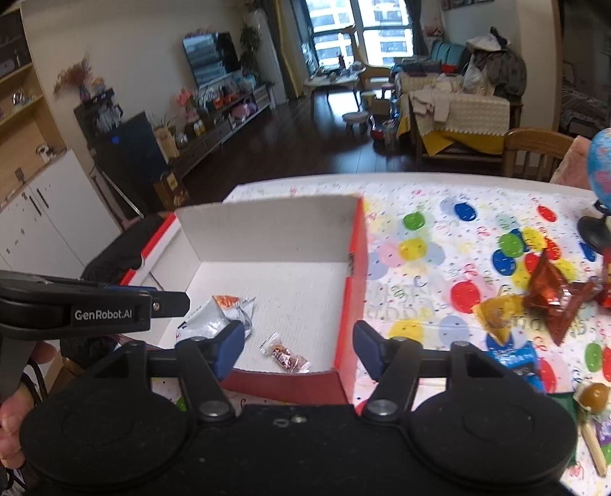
Between the silver packet near (214,320) and the blue packet near (515,357), what's closest to the camera? -> The blue packet.
Taking depth into account, what's the distance between the blue packet near (515,357) and the silver packet near (214,320)? I need it in m. -> 0.33 m.
Taking the yellow wrapper near (497,311) as the reference, how far behind it is pixel (230,105) in depth? I need it in m. -> 2.76 m.
Which lies at the greater depth: pixel (266,84) or pixel (107,308)? -> Pixel (266,84).
